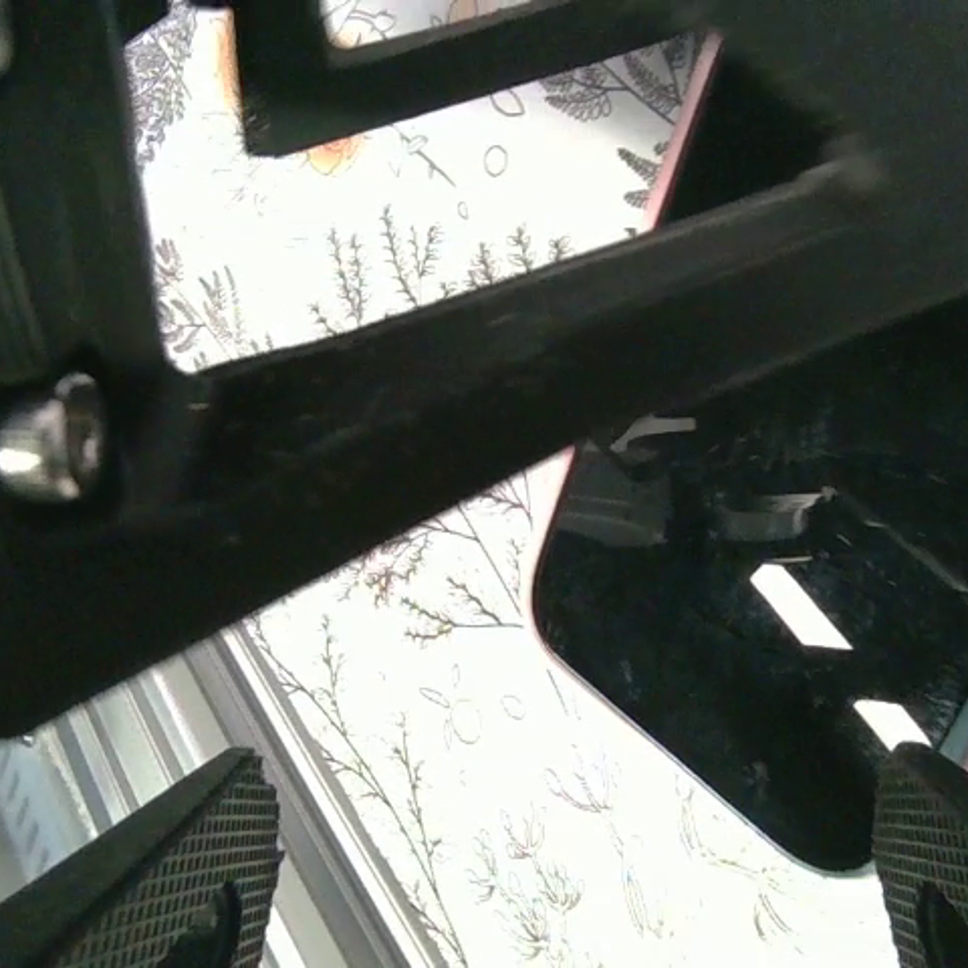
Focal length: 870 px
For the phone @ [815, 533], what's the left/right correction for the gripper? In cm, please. It's 3 cm right.
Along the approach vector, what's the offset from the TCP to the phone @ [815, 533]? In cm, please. Roughly 3 cm.
